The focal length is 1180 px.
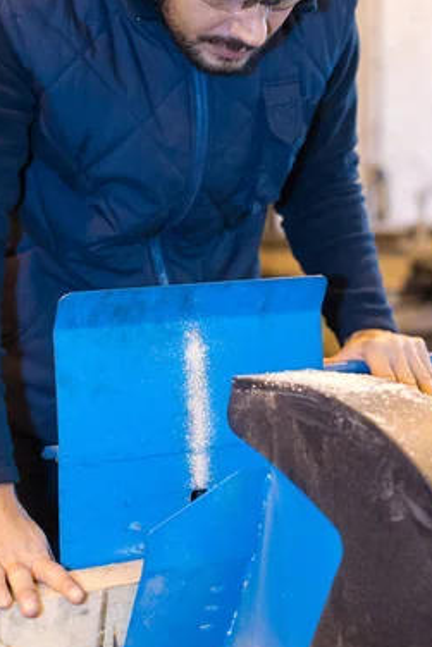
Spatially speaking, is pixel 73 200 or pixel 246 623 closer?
pixel 246 623

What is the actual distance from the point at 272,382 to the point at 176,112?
0.48m

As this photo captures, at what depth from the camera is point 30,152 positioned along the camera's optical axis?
1208 millimetres

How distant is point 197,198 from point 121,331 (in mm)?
288

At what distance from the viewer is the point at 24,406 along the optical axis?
131cm

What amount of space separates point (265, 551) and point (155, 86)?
20.6 inches

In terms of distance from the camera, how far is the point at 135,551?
1017 mm

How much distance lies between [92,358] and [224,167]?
343 millimetres

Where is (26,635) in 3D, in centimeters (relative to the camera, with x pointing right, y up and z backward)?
(-14, -24, -91)

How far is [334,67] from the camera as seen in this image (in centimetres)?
135

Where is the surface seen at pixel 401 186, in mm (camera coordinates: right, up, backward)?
(1106, 814, -6980)

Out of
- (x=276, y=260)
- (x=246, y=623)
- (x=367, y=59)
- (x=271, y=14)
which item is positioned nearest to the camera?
(x=246, y=623)

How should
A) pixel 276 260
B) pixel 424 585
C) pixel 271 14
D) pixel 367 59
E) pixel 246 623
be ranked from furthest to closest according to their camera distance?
pixel 367 59 > pixel 276 260 > pixel 271 14 > pixel 246 623 > pixel 424 585

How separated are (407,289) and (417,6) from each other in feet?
6.65

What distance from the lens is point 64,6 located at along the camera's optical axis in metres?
1.14

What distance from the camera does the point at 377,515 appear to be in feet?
2.30

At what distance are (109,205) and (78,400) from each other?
310mm

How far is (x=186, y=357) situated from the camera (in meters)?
1.01

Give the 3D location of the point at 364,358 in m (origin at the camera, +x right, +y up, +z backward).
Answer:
(0.15, -0.04, -1.23)

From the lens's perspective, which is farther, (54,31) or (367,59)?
(367,59)

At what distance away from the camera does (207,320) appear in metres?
1.01

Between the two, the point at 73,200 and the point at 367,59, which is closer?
the point at 73,200

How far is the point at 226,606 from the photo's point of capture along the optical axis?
91cm
